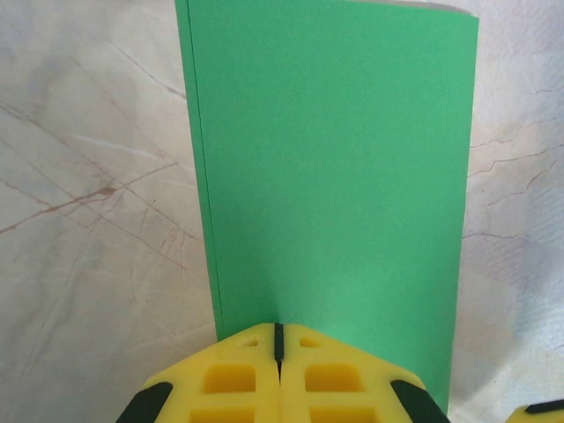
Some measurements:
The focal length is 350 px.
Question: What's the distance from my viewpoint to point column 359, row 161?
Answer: 98 millimeters

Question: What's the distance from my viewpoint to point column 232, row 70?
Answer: 73 millimeters

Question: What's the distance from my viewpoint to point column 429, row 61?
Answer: 105 millimeters

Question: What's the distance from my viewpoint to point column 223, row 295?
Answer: 84 millimeters

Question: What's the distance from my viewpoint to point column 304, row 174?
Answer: 89 millimeters

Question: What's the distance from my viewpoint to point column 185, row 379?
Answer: 63 millimeters

